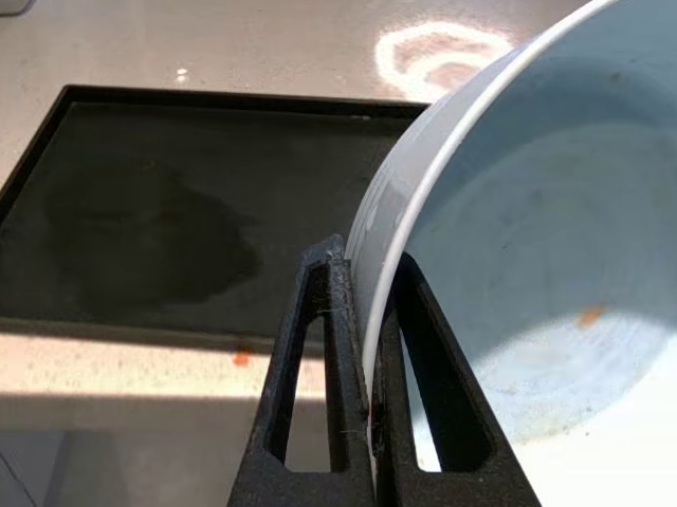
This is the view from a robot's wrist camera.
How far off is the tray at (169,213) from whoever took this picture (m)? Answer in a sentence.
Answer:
The distance between the lens and the tray at (169,213) is 0.475 meters.
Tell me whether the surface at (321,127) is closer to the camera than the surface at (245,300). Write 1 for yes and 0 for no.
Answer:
0
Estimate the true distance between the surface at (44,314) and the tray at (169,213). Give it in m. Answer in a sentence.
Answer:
Taking depth into account, the surface at (44,314) and the tray at (169,213) are 0.113 meters apart.
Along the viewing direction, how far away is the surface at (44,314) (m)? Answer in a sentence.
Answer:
The photo places the surface at (44,314) at a depth of 0.404 meters.
